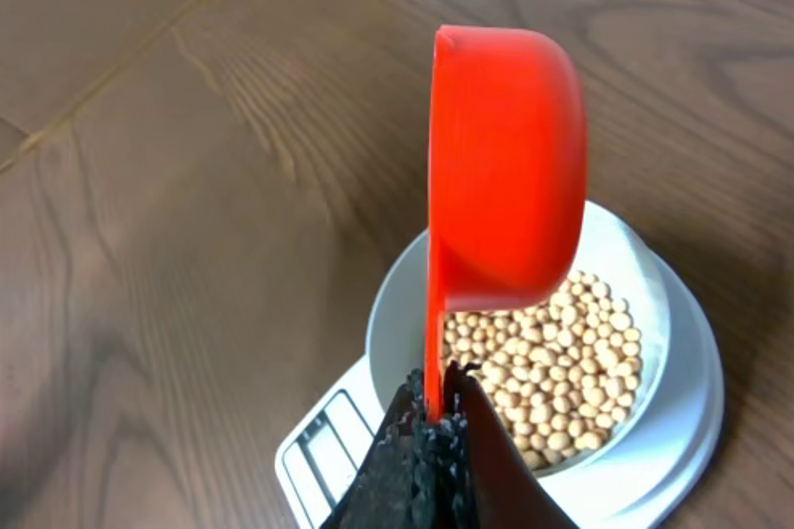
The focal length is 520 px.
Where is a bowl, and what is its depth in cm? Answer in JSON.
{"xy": [613, 253], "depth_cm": 20.6}
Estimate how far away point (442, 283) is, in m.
0.091
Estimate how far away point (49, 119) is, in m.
0.754
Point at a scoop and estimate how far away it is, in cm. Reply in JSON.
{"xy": [505, 113], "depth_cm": 9.0}
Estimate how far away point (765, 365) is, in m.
0.230
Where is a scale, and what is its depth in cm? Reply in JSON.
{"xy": [624, 494], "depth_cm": 19.7}
